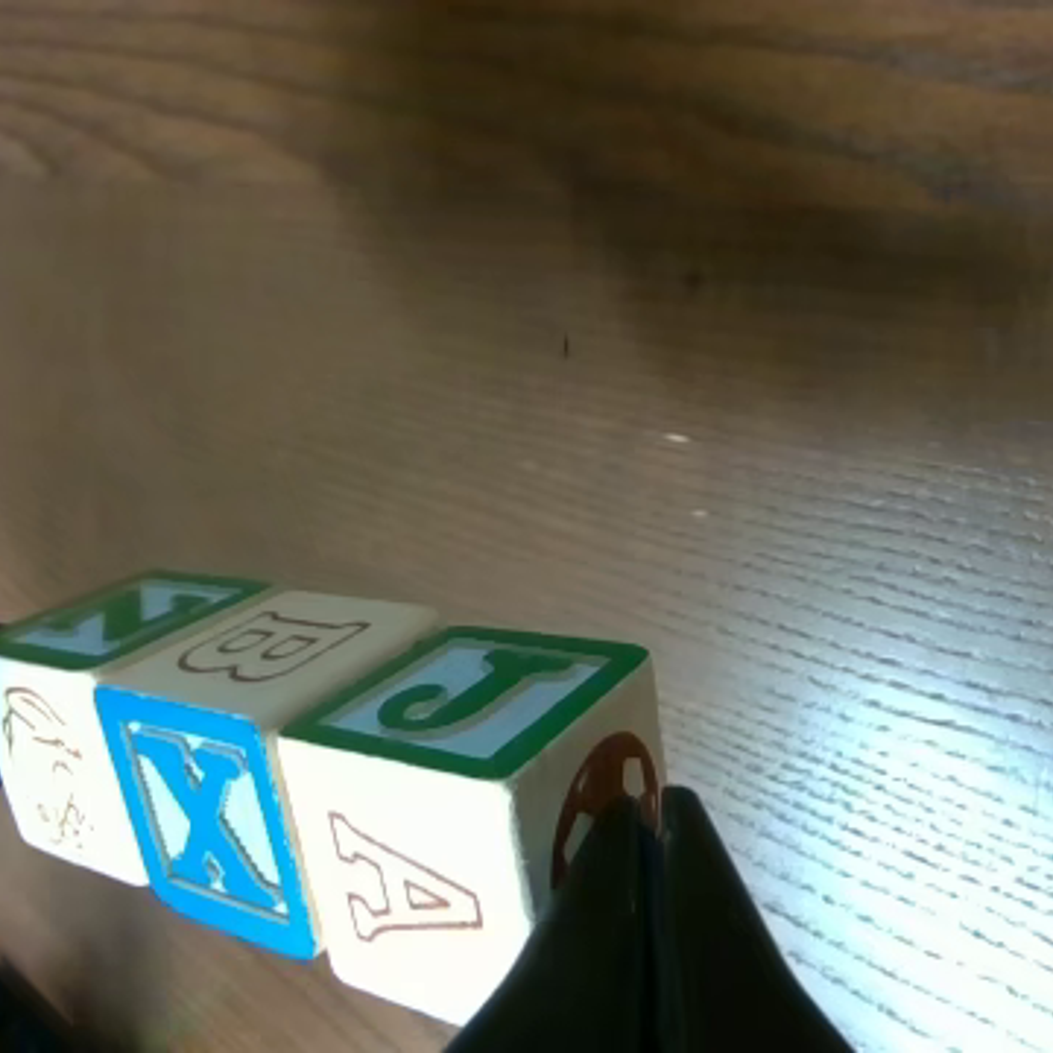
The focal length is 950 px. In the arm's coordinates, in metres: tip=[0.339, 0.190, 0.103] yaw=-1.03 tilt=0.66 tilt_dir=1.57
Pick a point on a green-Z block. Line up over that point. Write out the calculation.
Green-Z block: pixel (475, 700)
Where the gripper would land: (943, 651)
Gap right in the picture ≈ -0.016 m
Gap up in the picture ≈ 0.016 m (as if seen from straight overhead; perspective puts the point's pixel below the landing spot)
Picture right, in the arm's axes = (cos(yaw), sin(yaw)) = (cos(-1.03), sin(-1.03)) = (0.515, -0.857)
Picture up, in the arm's axes = (-sin(yaw), cos(yaw)) = (0.857, 0.515)
Move = gap right × picture right + gap up × picture up = -0.016 × (0.515, -0.857) + 0.016 × (0.857, 0.515) = (0.005, 0.022) m
Target = tip + move = (0.339, 0.190) + (0.005, 0.022) = (0.344, 0.212) m
Distance to move = √(0.005² + 0.022²) = 0.023 m
Lined up already (within 0.02 m)? 0.023 ≥ 0.02, so no
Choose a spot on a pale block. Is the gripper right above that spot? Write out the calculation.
Pale block: pixel (39, 662)
Where the gripper would land: (943, 651)
Gap right in the picture ≈ -0.072 m
Gap up in the picture ≈ 0.015 m
Picture right, in the arm's axes = (cos(yaw), sin(yaw)) = (cos(-1.03), sin(-1.03)) = (0.515, -0.857)
Picture up, in the arm's axes = (-sin(yaw), cos(yaw)) = (0.857, 0.515)
Move = gap right × picture right + gap up × picture up = -0.072 × (0.515, -0.857) + 0.015 × (0.857, 0.515) = (-0.024, 0.069) m
Target = tip + move = (0.339, 0.190) + (-0.024, 0.069) = (0.315, 0.259) m
Distance to move = √((-0.024)² + 0.069²) = 0.073 m
Lined up (within 0.02 m)? 0.073 ≥ 0.02, so no
